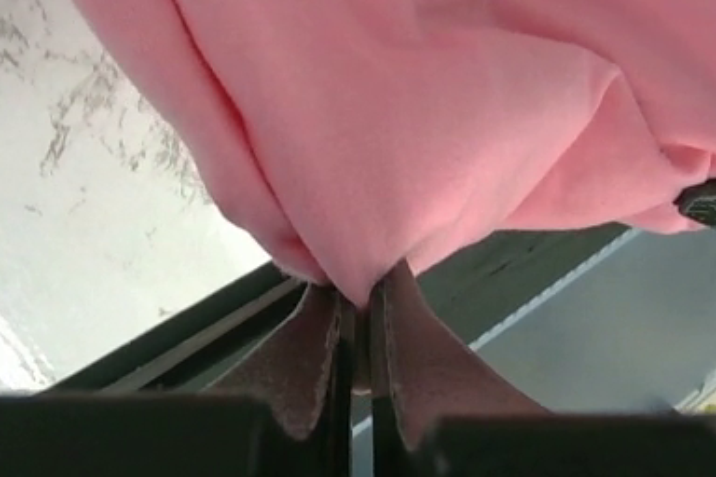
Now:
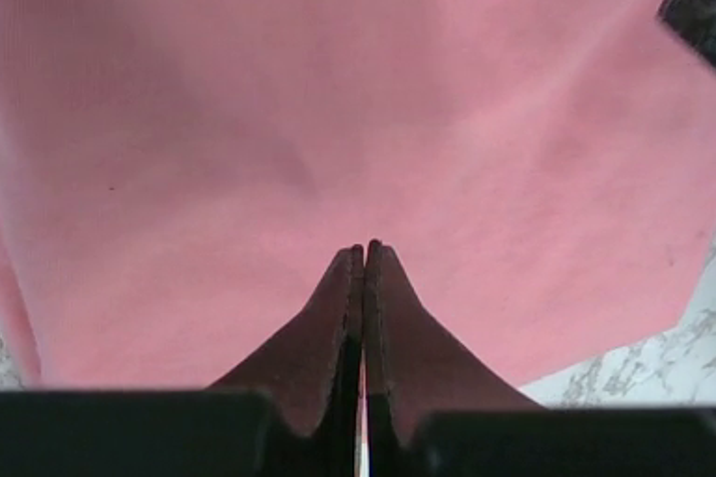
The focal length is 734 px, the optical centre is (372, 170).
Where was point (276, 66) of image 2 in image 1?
out of view
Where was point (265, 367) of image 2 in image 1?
on the gripper
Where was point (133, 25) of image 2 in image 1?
out of view
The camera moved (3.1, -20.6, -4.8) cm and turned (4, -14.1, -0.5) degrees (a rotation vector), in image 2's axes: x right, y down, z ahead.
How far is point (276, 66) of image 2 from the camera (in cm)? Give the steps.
Match in image 1: out of view, so can't triangulate
Estimated depth ≈ 15.5 cm
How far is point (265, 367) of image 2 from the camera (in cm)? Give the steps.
Match in image 1: it moves with the camera, so can't triangulate
Estimated depth ≈ 8.6 cm
